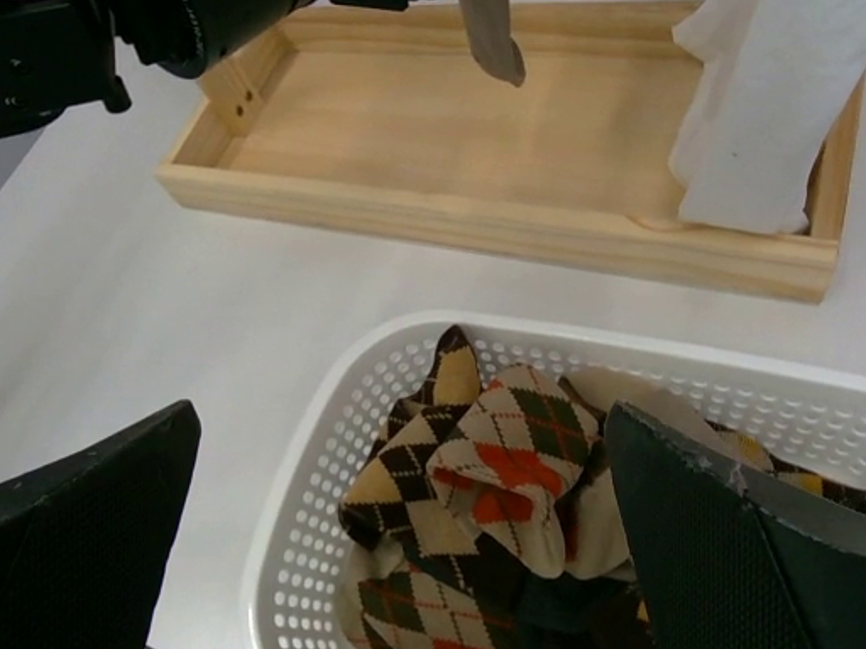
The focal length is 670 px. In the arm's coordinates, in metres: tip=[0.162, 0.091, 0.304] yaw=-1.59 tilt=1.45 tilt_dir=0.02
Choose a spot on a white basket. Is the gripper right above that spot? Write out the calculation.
White basket: at (865, 433)
Spot straight below the gripper: (542, 600)
Gap right in the image ≈ 0.173 m
Gap up in the image ≈ 0.068 m
Image right, in the arm's axes = (cos(yaw), sin(yaw)) = (cos(-1.59), sin(-1.59)) = (-0.019, -1.000)
Image up, in the arm's axes = (-sin(yaw), cos(yaw)) = (1.000, -0.019)
Move = gap right · image right + gap up · image up = 0.173 · (-0.019, -1.000) + 0.068 · (1.000, -0.019) = (0.065, -0.174) m
New position = tip + move = (0.162, 0.091) + (0.065, -0.174) = (0.227, -0.083) m
Length of the move = √(0.065² + (-0.174)²) = 0.186 m
Lined up (within 0.02 m)? 0.186 ≥ 0.02, so no
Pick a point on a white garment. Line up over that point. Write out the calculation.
White garment: at (785, 36)
Spot straight below the gripper: (542, 600)
Gap right in the image ≈ 0.138 m
Gap up in the image ≈ 0.172 m
Image right, in the arm's axes = (cos(yaw), sin(yaw)) = (cos(-1.59), sin(-1.59)) = (-0.019, -1.000)
Image up, in the arm's axes = (-sin(yaw), cos(yaw)) = (1.000, -0.019)
Move = gap right · image right + gap up · image up = 0.138 · (-0.019, -1.000) + 0.172 · (1.000, -0.019) = (0.169, -0.141) m
New position = tip + move = (0.162, 0.091) + (0.169, -0.141) = (0.331, -0.050) m
Length of the move = √(0.169² + (-0.141)²) = 0.220 m
Lined up to begin with (within 0.02 m)? 0.220 ≥ 0.02, so no
